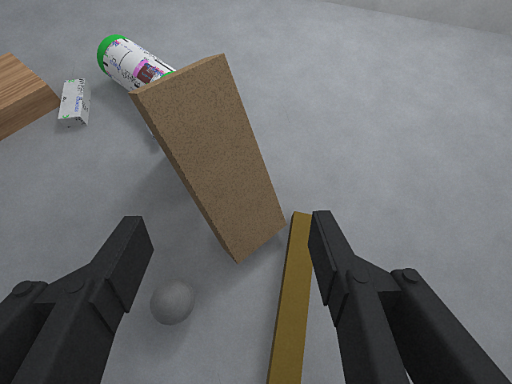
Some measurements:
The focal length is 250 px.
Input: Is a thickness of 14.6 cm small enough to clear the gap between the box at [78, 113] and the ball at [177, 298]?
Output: yes
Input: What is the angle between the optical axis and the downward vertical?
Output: 26 degrees
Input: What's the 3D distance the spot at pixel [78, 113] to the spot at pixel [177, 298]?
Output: 30.0 cm
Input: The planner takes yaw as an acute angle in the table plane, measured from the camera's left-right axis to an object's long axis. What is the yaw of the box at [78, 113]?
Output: 78 degrees
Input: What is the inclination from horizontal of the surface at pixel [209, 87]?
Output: 55 degrees
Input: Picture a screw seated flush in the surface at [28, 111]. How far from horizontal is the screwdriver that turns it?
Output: 0 degrees
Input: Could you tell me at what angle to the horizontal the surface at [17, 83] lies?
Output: 0 degrees
